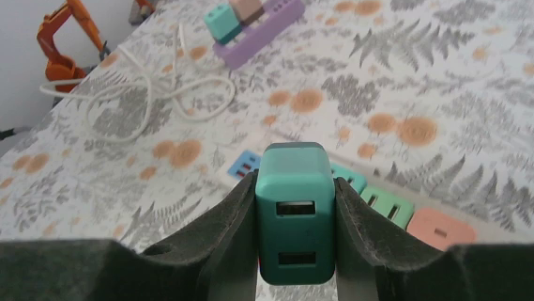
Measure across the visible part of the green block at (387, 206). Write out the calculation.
True size ≈ 3.9 cm
Edges: (361, 193), (410, 217)
Size in pixels = √((410 − 361)² + (217 − 193)²) = 55 px
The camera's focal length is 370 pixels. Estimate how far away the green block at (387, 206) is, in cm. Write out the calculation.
Distance = focal length × true size / size in pixels = 370 × 3.9 / 55 = 26.2 cm
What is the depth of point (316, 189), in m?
0.12
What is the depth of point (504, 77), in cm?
40.0
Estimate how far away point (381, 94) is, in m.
0.44
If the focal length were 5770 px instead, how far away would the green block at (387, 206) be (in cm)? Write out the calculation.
Distance = focal length × true size / size in pixels = 5770 × 3.9 / 55 = 409.1 cm
